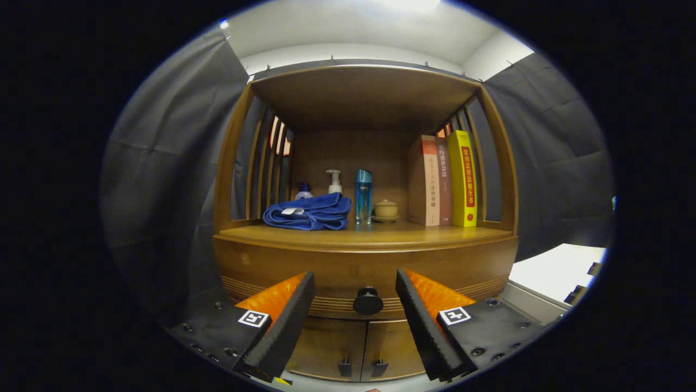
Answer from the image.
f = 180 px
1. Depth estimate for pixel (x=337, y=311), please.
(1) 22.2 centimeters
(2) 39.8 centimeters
(1) 22.2 centimeters
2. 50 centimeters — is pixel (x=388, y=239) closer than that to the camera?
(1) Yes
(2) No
(1) Yes
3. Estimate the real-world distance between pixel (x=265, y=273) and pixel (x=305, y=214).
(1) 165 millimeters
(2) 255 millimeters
(1) 165 millimeters
